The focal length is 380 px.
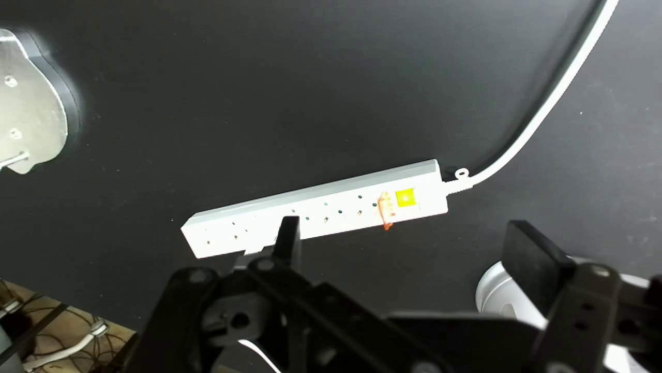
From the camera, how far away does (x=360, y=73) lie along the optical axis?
0.393 m

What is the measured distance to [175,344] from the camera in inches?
3.25

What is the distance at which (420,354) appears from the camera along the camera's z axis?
0.072 metres

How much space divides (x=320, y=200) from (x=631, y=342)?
12.93 inches

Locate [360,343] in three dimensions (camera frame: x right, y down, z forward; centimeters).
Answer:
(0.5, 3.1, 7.7)

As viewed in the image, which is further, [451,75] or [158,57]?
[158,57]

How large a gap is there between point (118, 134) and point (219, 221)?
0.171m

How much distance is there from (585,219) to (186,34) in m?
0.477

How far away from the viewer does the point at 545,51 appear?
35.3cm

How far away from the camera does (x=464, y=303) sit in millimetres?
493

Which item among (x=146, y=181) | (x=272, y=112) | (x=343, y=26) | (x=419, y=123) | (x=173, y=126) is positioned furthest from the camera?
(x=146, y=181)

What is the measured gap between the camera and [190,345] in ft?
0.273

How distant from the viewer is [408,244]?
1.549 feet

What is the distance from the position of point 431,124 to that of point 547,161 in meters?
0.127

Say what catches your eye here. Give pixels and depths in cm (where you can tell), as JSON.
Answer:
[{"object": "switch", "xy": [406, 197], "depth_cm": 39.9}, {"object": "extension cord", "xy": [317, 208]}, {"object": "bench", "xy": [232, 114], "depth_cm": 44.0}]

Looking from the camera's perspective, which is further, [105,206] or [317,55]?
[105,206]

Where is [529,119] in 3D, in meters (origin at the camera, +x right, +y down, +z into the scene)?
(0.196, -0.069, 0.382)

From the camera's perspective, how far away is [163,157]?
484mm
